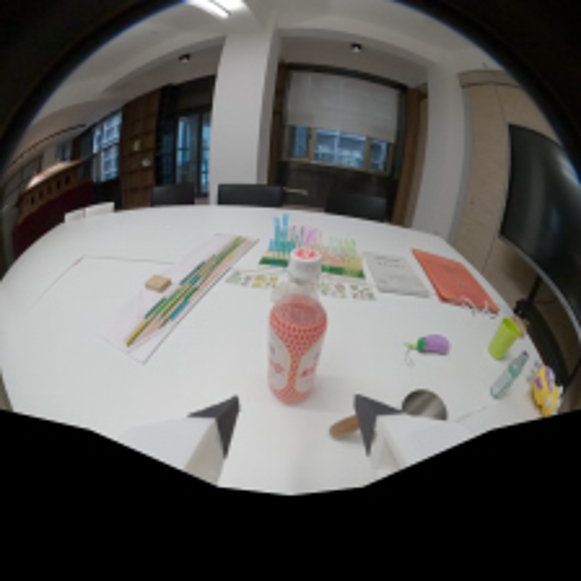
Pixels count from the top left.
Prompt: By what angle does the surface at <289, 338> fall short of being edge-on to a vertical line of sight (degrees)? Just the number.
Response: 9

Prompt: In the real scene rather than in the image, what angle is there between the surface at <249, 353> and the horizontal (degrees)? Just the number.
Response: 0

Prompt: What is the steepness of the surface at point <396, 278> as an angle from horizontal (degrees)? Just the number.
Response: 1

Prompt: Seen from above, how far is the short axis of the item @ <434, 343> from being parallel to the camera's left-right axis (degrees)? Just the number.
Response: 81

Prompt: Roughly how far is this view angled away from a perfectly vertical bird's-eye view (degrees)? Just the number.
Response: 56

